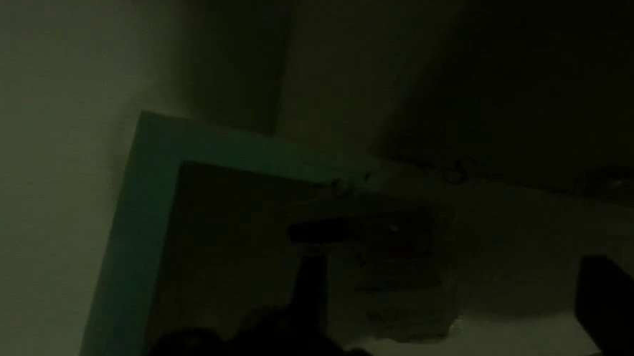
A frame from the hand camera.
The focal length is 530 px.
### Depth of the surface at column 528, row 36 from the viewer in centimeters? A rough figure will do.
About 11 centimeters

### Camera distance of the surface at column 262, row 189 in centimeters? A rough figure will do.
About 15 centimeters

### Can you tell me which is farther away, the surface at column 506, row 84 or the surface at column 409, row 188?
The surface at column 409, row 188

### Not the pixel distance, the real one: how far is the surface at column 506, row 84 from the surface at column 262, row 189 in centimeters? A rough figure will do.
About 7 centimeters

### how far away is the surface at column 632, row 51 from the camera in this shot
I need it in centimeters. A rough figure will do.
About 11 centimeters

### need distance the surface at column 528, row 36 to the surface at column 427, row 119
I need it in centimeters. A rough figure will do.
About 4 centimeters

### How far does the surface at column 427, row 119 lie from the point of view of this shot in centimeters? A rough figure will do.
About 14 centimeters

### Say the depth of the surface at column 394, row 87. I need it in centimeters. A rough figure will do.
About 13 centimeters

